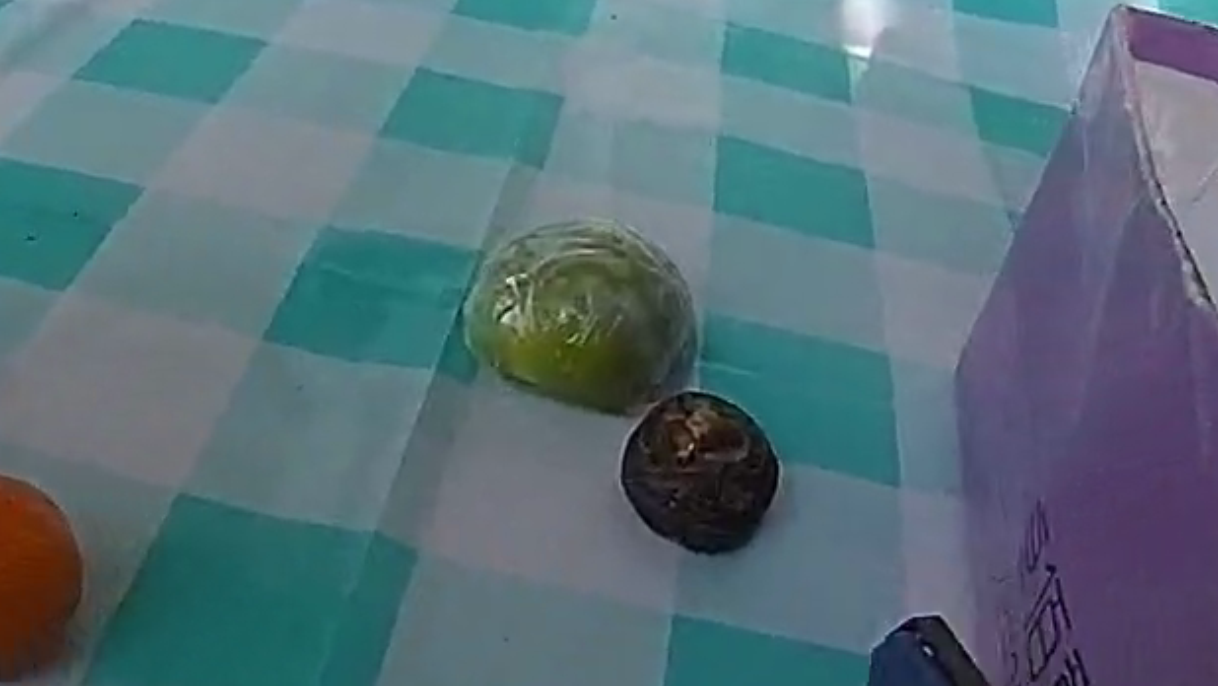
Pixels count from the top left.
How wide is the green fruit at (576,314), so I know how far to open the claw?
5.7 centimetres.

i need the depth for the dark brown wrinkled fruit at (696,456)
26.5 centimetres.

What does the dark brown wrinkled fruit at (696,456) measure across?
3.5 centimetres.

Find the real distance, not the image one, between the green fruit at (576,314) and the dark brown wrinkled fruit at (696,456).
4.6 centimetres.

